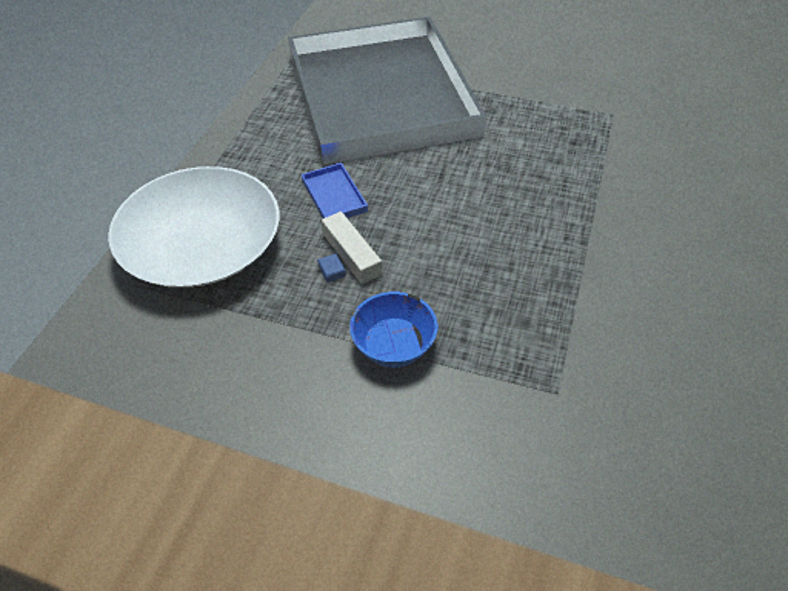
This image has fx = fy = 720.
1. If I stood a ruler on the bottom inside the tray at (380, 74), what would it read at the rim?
2.4 centimetres
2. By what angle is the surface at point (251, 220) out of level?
31 deg
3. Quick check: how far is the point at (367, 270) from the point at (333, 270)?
3.6 centimetres
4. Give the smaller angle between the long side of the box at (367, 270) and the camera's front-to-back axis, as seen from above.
31 deg
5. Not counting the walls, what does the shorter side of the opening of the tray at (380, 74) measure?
18.7 centimetres
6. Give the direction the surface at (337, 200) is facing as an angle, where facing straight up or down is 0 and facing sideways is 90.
0 deg
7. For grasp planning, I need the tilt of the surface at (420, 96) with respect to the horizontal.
0 deg
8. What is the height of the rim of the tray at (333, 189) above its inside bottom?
0.8 centimetres
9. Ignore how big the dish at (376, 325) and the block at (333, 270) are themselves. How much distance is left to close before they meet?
5.8 centimetres
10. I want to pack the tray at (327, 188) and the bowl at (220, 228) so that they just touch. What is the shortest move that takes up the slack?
5.1 centimetres
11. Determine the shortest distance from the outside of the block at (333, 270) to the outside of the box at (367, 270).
0.5 centimetres
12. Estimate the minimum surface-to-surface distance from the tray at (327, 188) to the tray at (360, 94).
1.2 centimetres
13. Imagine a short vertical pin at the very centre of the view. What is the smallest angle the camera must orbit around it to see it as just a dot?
39 deg
